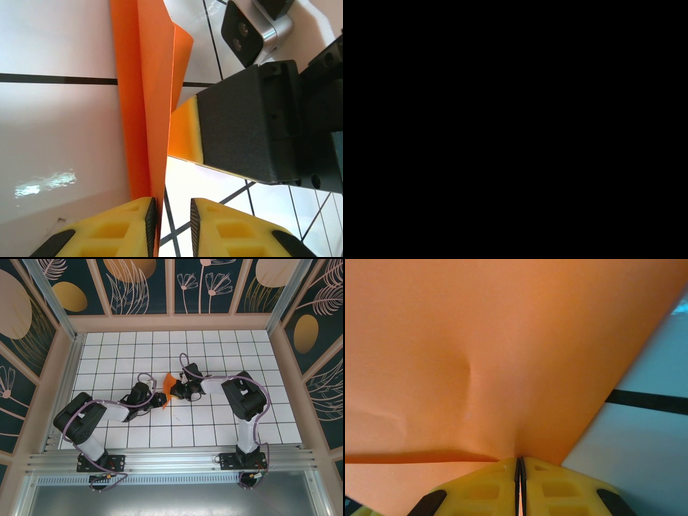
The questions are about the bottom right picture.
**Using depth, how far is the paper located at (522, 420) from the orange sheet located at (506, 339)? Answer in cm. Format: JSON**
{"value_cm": 3.1}

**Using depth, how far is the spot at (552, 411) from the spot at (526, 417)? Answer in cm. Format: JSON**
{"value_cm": 1.1}

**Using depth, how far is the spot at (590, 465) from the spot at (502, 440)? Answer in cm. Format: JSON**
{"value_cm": 3.7}

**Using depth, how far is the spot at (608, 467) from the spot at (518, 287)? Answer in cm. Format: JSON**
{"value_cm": 6.2}

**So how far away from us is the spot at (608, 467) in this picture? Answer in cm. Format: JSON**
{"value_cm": 6.5}

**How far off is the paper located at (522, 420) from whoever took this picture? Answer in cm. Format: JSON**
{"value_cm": 8.3}

